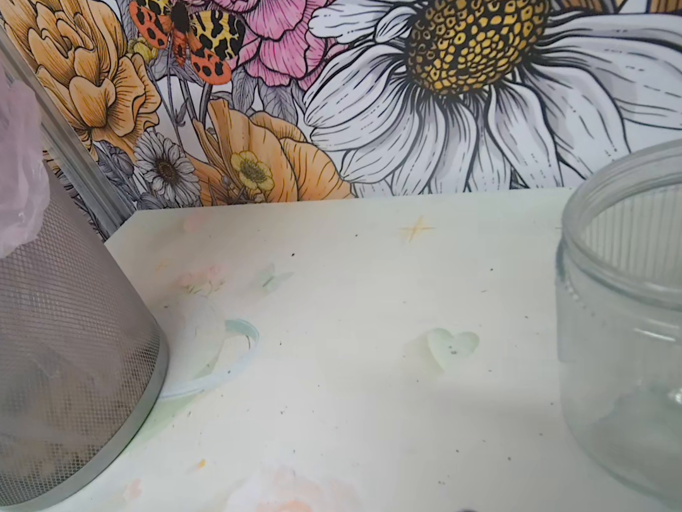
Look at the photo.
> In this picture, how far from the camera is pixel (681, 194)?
The distance from the camera to pixel (681, 194) is 0.183 m.
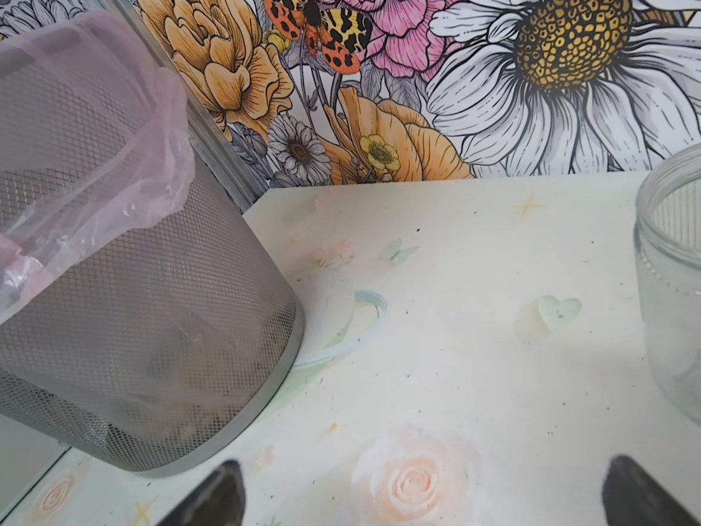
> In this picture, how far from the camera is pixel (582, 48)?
The distance from the camera to pixel (582, 48) is 0.320 m.
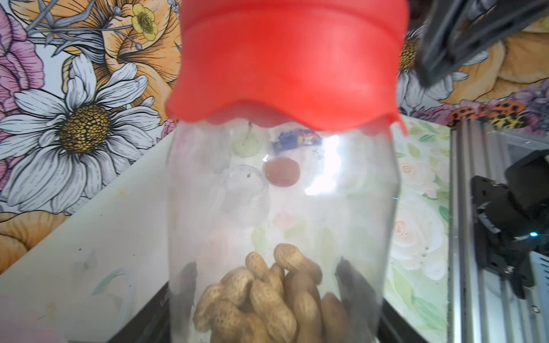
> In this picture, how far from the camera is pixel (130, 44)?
The distance from the camera to pixel (130, 44) is 0.428 m.
